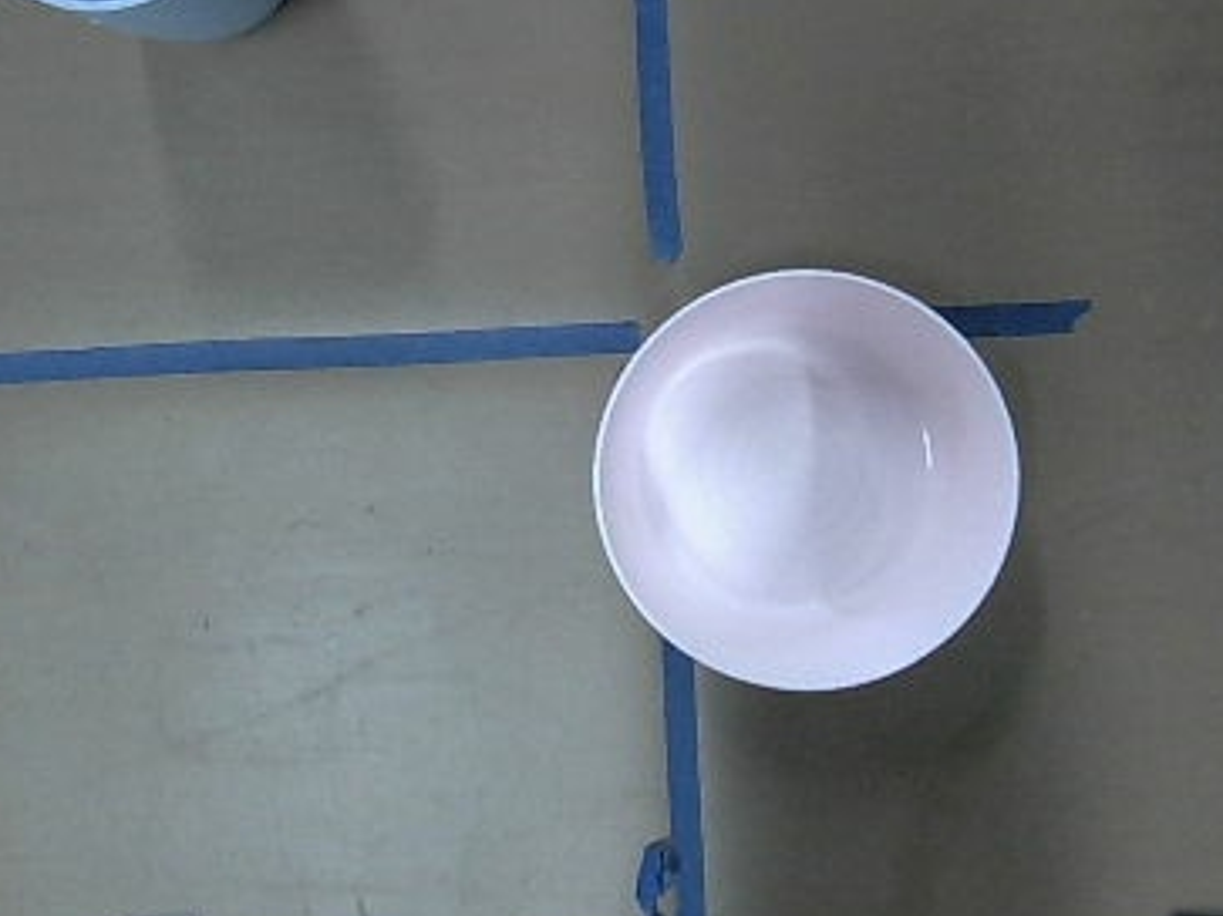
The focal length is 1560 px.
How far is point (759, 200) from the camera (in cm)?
48.5
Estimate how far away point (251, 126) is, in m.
0.495
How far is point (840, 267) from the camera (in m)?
0.484
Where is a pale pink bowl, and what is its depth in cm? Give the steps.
Pixel: (803, 479)
Edges: (594, 481), (1019, 481)
Apparent size = 1019 − 594 = 425 px
True size ≈ 12.1 cm
Distance from the camera = focal length × true size / apparent size = 1560 × 12.1 / 425 = 44.4 cm
